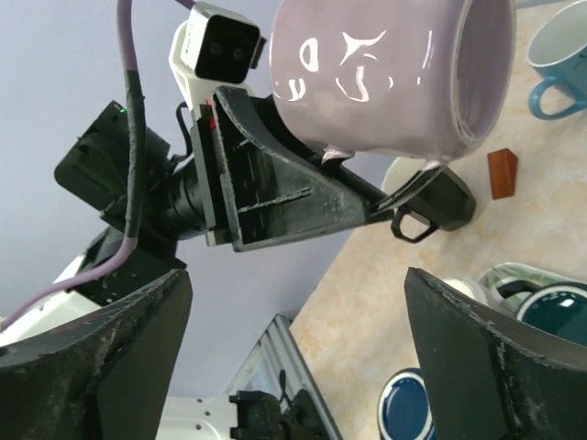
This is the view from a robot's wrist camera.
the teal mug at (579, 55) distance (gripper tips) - 41.3 centimetres
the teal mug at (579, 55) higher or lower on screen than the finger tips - higher
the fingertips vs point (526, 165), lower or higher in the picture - lower
